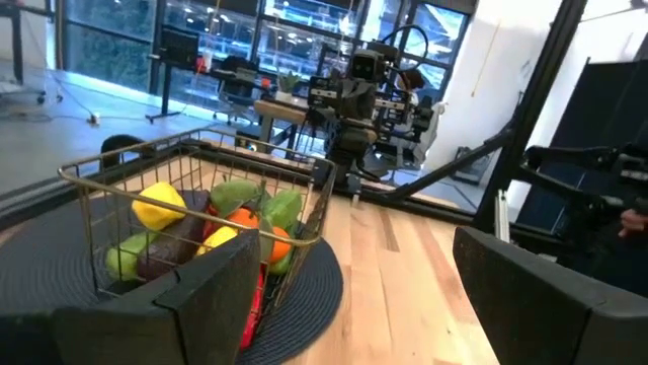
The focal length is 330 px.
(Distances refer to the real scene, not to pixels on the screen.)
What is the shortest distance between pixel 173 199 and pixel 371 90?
365 millimetres

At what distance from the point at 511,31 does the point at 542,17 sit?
39.6cm

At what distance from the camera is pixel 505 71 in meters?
4.42

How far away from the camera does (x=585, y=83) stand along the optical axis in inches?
123.36

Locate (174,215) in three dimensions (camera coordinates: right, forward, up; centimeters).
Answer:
(-16.8, 35.9, -3.2)

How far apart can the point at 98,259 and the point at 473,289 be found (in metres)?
0.40

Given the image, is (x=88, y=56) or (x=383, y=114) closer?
(x=383, y=114)

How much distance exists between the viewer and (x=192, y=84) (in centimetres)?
431.1

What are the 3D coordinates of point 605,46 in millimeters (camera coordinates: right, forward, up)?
(2704, 3148, 1356)

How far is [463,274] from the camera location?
0.10m

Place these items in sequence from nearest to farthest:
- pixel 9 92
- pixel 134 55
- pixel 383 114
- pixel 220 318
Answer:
pixel 220 318 → pixel 383 114 → pixel 9 92 → pixel 134 55

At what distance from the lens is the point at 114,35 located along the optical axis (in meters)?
4.32

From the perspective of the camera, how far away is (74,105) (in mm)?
3819

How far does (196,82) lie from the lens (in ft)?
14.10

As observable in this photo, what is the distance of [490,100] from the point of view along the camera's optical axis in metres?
4.55

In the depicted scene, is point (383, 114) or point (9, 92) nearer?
point (383, 114)

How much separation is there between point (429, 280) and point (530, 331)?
0.46 meters

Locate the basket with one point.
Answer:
(183, 147)
